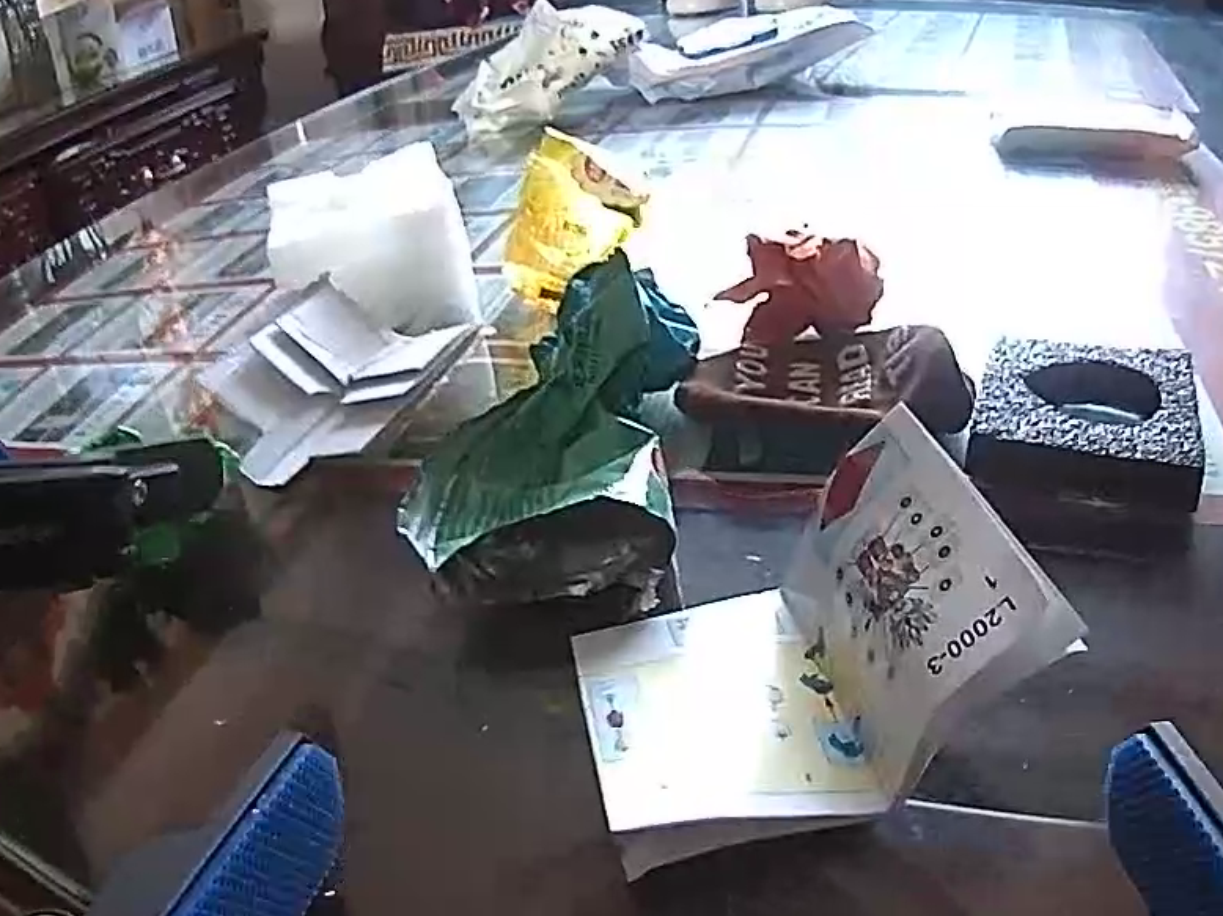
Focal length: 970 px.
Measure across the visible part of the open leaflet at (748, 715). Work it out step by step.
Actual size ≈ 9.0 cm
Edges: (607, 823), (1003, 524)
Size in the image = √((1003 − 607)² + (823 − 524)²) = 496 px
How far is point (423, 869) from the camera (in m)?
0.174
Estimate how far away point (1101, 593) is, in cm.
22.4
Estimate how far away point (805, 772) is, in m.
0.177
